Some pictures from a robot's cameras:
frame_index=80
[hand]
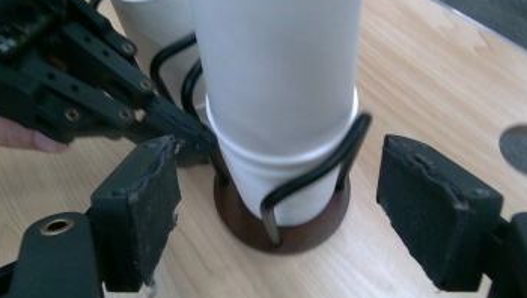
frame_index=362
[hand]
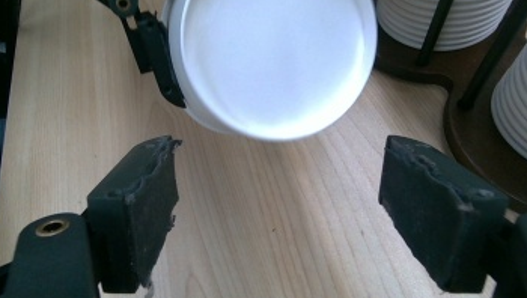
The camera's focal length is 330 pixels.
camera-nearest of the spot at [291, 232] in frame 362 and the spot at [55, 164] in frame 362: The spot at [291, 232] in frame 362
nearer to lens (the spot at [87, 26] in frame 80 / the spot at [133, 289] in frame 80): The spot at [133, 289] in frame 80
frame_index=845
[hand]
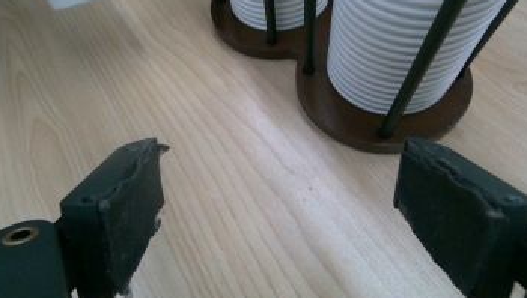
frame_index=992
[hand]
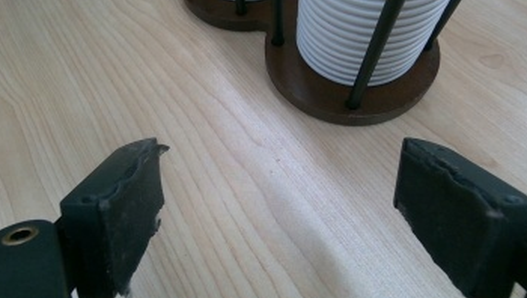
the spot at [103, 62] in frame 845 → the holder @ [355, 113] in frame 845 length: 0.199 meters
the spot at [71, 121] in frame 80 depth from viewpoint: 0.137 meters
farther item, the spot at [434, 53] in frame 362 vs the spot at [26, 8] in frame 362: The spot at [26, 8] in frame 362
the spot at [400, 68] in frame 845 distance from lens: 0.160 meters
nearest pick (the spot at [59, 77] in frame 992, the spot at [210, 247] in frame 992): The spot at [210, 247] in frame 992
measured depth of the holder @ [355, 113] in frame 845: 0.198 meters
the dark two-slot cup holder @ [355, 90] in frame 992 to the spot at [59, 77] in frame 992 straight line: 0.198 meters
